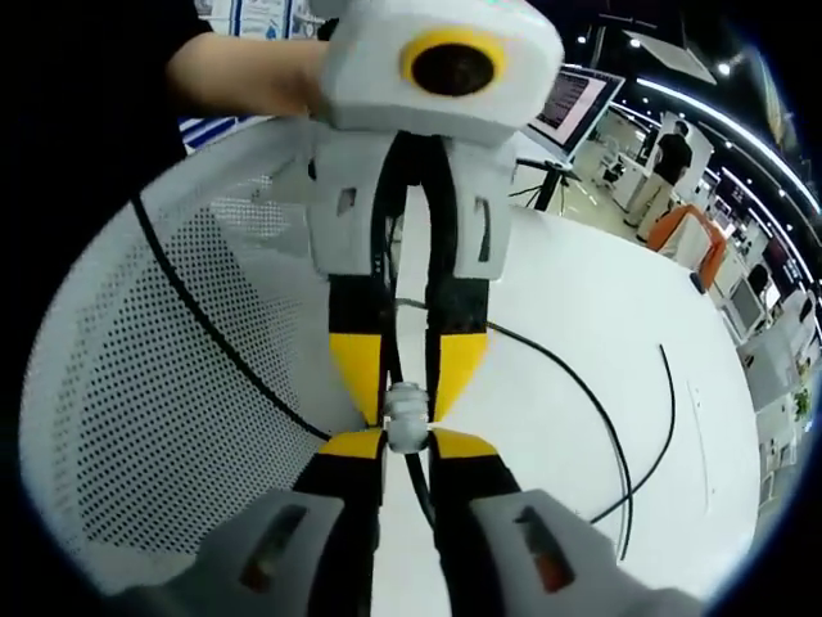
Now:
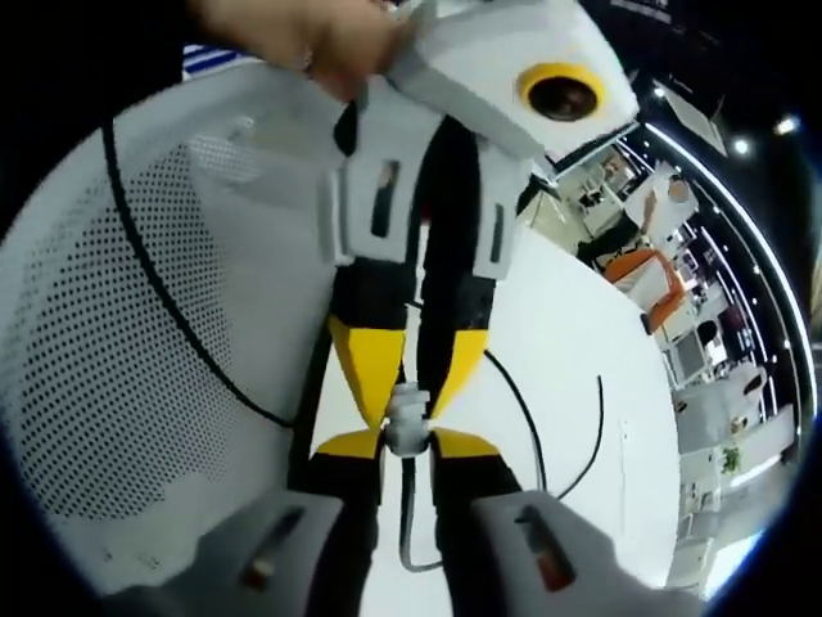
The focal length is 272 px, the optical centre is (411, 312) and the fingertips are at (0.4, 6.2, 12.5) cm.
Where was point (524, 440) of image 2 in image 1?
[597, 428]
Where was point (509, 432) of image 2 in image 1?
[579, 423]
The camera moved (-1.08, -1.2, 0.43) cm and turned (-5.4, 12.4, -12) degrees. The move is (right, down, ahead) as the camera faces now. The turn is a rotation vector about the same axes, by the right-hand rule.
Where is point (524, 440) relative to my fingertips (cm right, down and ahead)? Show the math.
In image 1: (597, 428)
Lens distortion: too large to triangulate
Depth ~ 30.1 cm
Right of the camera ~ 14.5 cm
Down from the camera ~ 16.4 cm
Offset = (right, down, depth) - fingertips = (14.5, 16.4, 30.1) - (0.4, 6.2, 12.5) = (14.1, 10.2, 17.6) cm
Would closing now pinch that exact spot? no
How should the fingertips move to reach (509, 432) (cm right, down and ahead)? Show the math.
In image 1: (579, 423)
Lens distortion: too large to triangulate
Depth ~ 29.8 cm
Right of the camera ~ 12.0 cm
Down from the camera ~ 14.9 cm
Offset = (right, down, depth) - fingertips = (12.0, 14.9, 29.8) - (0.4, 6.2, 12.5) = (11.6, 8.7, 17.3) cm
Would closing now pinch that exact spot? no
